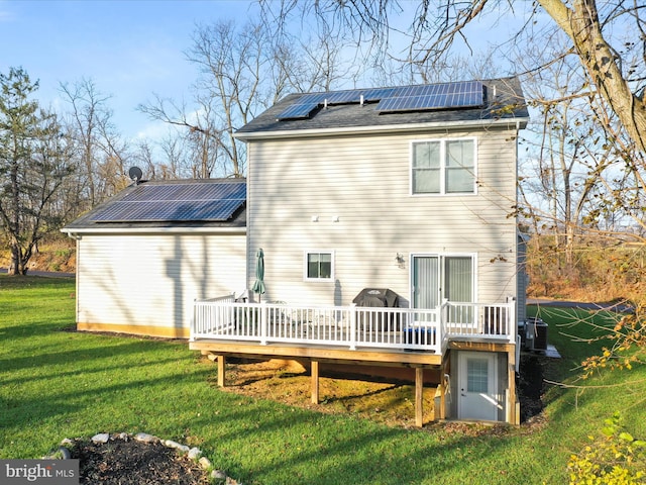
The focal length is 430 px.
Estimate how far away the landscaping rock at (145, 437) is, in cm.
643.0
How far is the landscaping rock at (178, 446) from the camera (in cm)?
628.1
